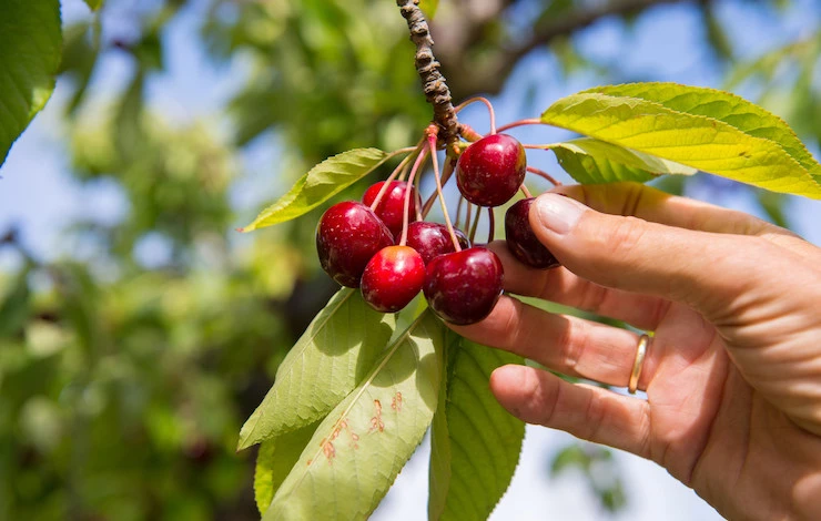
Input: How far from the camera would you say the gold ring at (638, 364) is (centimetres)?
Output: 37.0 centimetres
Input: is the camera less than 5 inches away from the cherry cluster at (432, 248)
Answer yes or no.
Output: no
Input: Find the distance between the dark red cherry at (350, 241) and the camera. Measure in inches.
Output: 11.7 inches
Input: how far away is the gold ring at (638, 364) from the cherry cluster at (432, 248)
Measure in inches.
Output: 4.1 inches
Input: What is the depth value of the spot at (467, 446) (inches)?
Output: 13.1 inches
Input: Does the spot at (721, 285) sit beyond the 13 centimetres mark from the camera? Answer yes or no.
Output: yes
